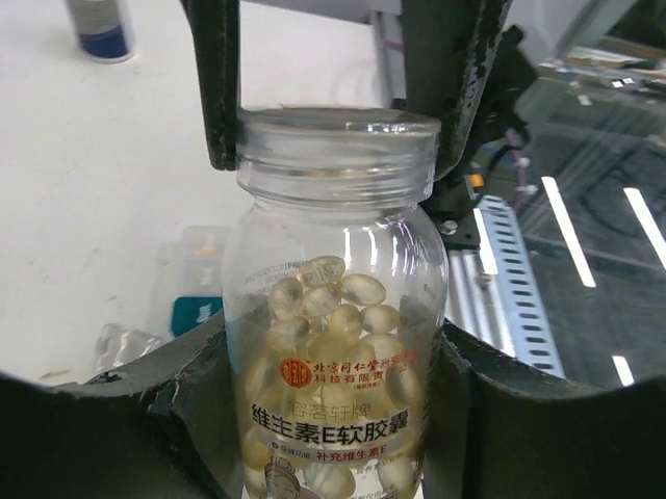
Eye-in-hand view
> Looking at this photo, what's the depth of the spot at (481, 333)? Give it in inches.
Approximately 12.8 inches.
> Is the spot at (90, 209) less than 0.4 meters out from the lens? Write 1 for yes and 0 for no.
1
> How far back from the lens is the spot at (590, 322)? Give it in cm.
Depth: 35.2 centimeters.
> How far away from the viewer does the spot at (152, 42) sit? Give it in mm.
About 438 millimeters.
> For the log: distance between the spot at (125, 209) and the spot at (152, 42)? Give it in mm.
It's about 231 millimeters.
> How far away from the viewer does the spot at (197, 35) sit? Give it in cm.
Estimated at 6.5 centimeters.
